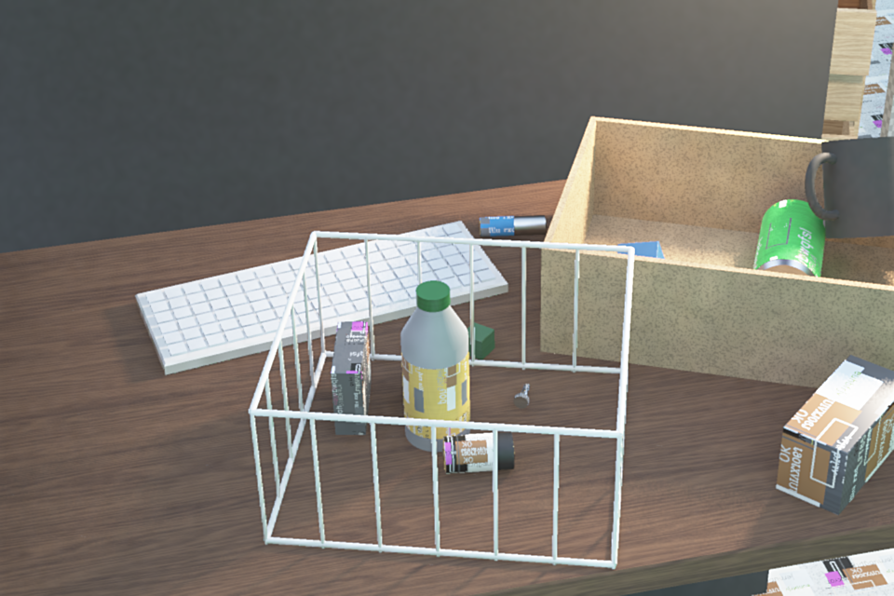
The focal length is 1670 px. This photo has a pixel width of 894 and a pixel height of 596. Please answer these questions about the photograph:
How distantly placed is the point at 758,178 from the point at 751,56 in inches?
13.90

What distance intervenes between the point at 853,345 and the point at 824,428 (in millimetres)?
149

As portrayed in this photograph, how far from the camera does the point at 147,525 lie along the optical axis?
1434 mm

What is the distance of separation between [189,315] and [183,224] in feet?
1.239

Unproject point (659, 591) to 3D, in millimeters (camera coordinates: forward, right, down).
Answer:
(2557, 327, 451)

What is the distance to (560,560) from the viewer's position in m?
1.380

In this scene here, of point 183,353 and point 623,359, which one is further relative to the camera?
point 183,353

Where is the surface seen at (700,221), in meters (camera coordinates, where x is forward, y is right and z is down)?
(1.794, 0.273, -0.083)

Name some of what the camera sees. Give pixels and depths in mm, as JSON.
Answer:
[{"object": "mug", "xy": [854, 187], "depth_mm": 1638}, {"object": "keyboard", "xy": [263, 291], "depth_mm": 1696}]

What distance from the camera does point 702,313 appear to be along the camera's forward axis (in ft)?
5.095

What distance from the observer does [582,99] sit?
2035mm

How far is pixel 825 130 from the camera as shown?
3.227 meters

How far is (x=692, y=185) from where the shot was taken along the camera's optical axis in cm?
177.1

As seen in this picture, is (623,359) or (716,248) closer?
(623,359)

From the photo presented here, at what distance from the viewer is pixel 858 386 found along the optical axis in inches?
57.31

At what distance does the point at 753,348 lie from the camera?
156.1 centimetres

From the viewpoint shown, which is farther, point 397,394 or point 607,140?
point 607,140

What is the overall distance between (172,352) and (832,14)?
0.943 meters
